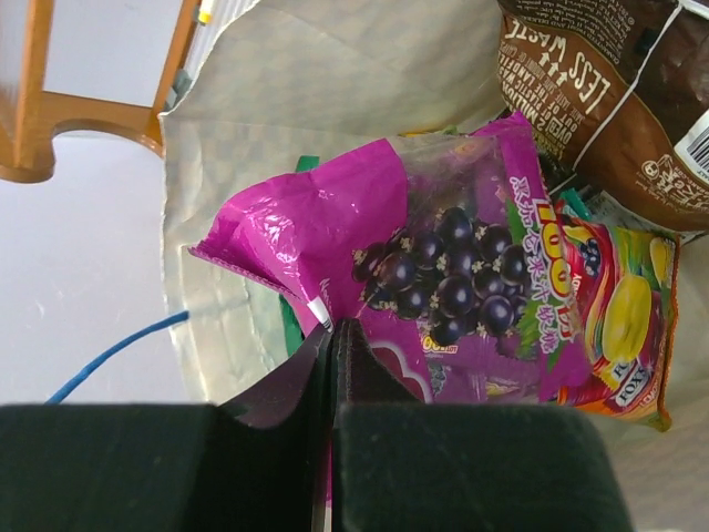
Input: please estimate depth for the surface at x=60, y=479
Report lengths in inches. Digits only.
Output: 1.2
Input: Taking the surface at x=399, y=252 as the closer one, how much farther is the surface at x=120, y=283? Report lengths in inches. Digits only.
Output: 13.4
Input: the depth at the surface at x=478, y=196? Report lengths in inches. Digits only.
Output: 6.4
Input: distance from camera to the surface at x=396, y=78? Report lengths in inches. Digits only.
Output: 9.8
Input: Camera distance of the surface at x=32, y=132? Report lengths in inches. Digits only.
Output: 10.8
